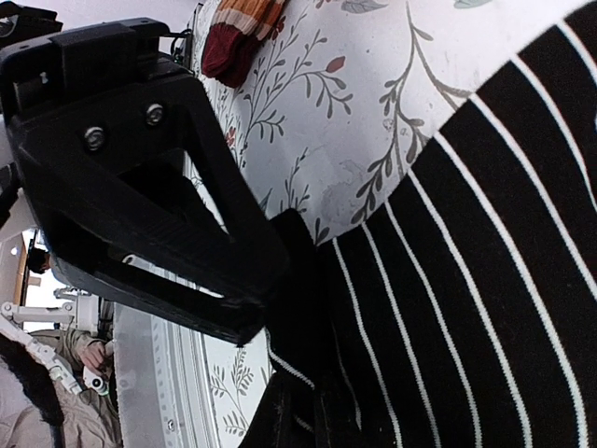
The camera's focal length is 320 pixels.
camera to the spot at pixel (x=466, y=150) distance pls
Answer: Close to 68 mm.
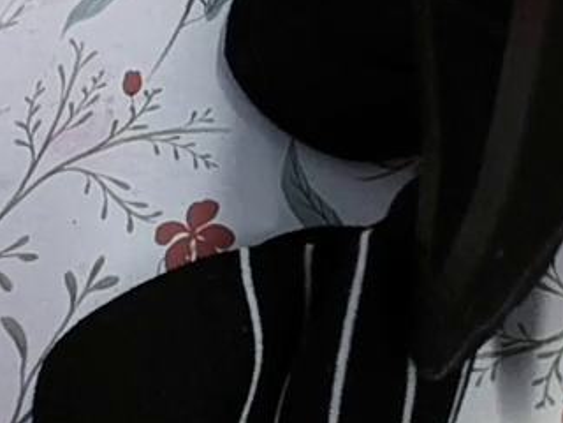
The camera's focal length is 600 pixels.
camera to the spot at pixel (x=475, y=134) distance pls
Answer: Close to 95 mm.
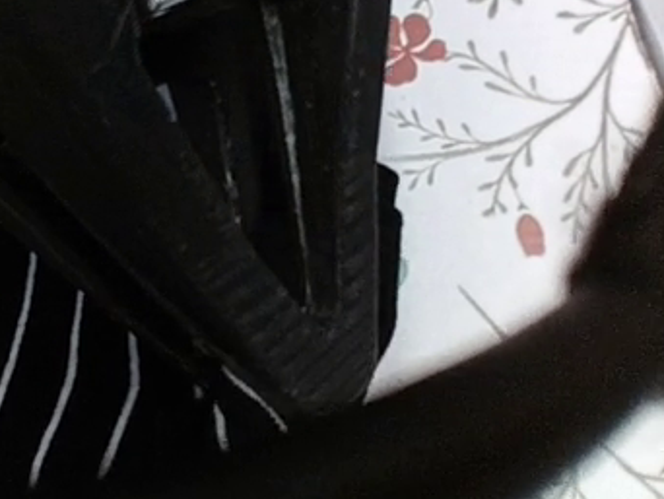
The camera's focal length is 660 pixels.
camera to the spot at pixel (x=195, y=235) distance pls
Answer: Close to 72 mm.
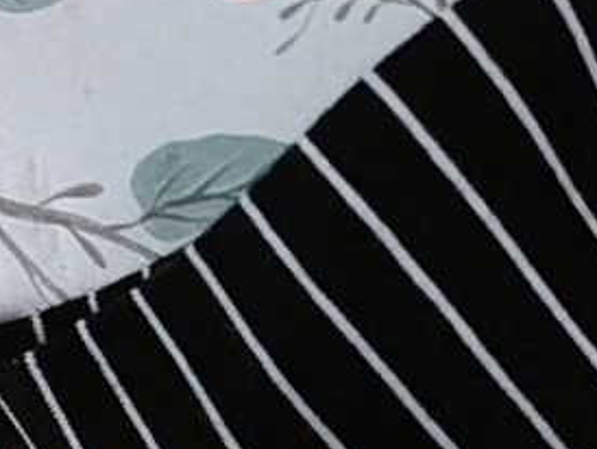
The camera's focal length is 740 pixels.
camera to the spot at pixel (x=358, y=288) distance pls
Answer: Close to 96 mm.
